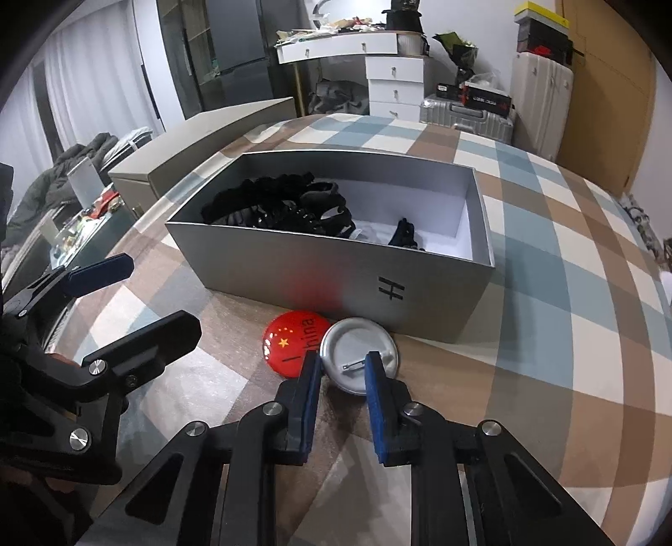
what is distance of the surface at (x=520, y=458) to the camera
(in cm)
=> 4.9 centimeters
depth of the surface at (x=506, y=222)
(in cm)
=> 20.7 centimeters
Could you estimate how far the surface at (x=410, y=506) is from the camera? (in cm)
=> 8.9 centimeters
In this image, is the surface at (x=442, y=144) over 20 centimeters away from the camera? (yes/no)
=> Yes
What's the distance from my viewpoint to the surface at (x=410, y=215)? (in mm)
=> 192 millimeters
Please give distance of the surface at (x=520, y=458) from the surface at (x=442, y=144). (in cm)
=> 40.4 centimeters
